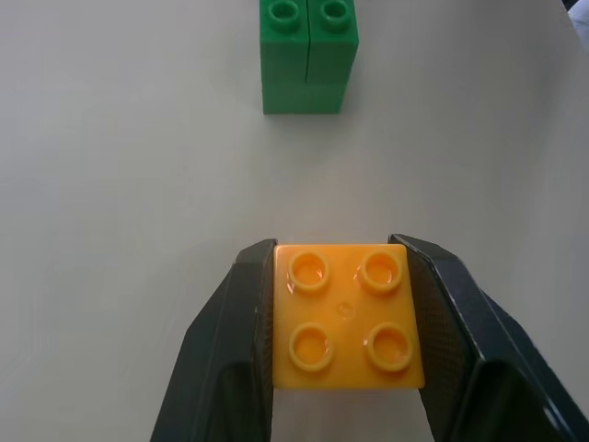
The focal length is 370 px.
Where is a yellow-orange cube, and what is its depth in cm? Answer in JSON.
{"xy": [348, 317], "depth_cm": 7.9}
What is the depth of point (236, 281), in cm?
7.2
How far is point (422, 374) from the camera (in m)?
0.07
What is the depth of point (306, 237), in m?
0.12
